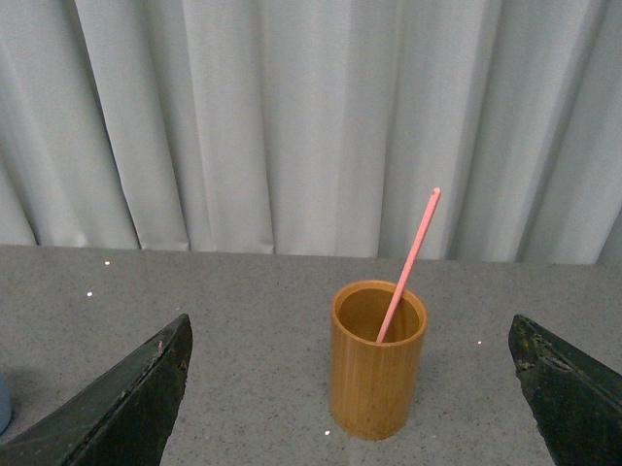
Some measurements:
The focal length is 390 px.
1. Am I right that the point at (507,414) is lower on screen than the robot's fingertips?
Yes.
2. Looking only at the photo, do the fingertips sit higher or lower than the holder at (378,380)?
The fingertips are higher in the photo.
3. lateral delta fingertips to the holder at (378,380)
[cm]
The side offset from the fingertips to the holder at (378,380) works out to 4.7 cm right.
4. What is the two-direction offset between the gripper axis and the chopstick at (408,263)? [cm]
In the gripper's own frame, pointing the fingers straight at the chopstick at (408,263) calls for a shift of 7.8 cm right and 12.3 cm down.
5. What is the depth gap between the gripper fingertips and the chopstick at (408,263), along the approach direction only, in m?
The forward offset of the chopstick at (408,263) from the gripper's fingertips along the gripper's pointing direction is 0.212 m.
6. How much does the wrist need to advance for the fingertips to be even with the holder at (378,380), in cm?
Only counting the approach direction, the holder at (378,380) is forward of the fingertip plane by 14.0 cm.
